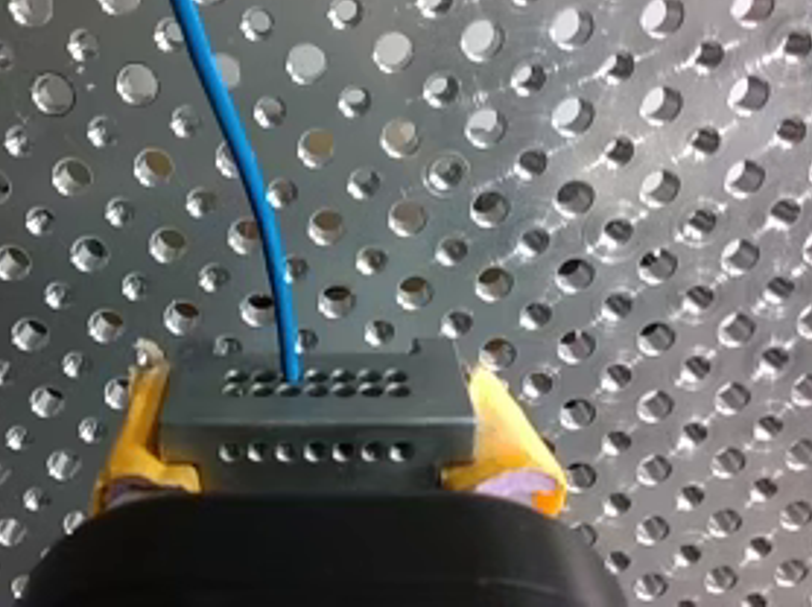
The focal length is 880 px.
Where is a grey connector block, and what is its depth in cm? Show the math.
Pixel: (360, 430)
Edges: (161, 420), (474, 416)
Size in the image = √((474 - 161)² + (420 - 416)²) = 313 px
Physical size ≈ 4.1 cm
Distance = focal length · physical size / size in the image = 880 · 4.1 / 313 = 11.5 cm
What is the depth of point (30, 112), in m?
0.21
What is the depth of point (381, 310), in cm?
22.6
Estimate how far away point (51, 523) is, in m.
0.25
